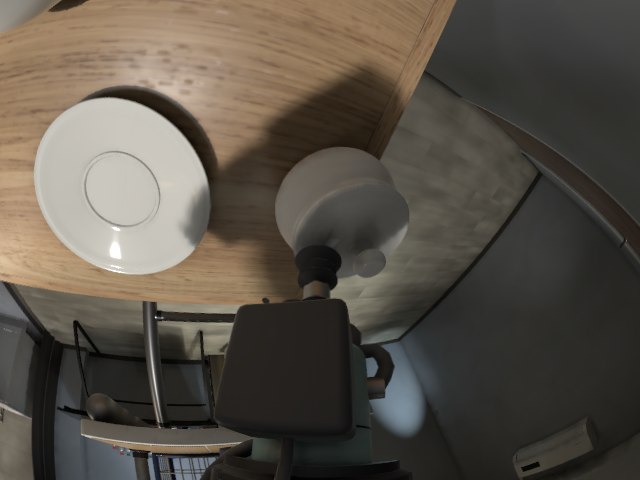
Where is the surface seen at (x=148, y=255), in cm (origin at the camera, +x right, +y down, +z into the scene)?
(-14.4, 1.3, 18.0)

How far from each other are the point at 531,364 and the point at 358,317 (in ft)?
5.848

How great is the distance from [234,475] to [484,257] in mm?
2754

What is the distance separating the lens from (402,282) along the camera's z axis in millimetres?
2099

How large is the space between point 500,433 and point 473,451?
0.452 metres

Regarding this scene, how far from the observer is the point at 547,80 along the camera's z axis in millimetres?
246

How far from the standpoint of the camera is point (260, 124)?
0.156 meters

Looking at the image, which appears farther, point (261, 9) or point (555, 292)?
point (555, 292)

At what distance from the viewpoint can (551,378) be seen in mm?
1319

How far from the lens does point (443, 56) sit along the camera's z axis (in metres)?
0.517

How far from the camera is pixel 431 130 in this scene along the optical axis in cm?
113.2

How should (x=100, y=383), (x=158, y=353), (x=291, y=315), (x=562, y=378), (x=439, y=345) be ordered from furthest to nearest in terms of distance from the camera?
(x=439, y=345) → (x=100, y=383) → (x=562, y=378) → (x=158, y=353) → (x=291, y=315)

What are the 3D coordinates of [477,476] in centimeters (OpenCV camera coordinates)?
(178.5, 268.1, 156.8)

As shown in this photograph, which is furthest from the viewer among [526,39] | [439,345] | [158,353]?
[439,345]

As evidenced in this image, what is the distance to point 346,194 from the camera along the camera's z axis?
13.1cm

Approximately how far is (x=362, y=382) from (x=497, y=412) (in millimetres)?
2949

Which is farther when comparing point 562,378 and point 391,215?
point 562,378

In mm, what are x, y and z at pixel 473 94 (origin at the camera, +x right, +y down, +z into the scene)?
(612, -581, 769)

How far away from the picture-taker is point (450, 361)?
2398mm

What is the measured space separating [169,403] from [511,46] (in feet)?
9.207

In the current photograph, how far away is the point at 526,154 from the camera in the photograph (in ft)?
4.424

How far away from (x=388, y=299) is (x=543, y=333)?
5.062ft
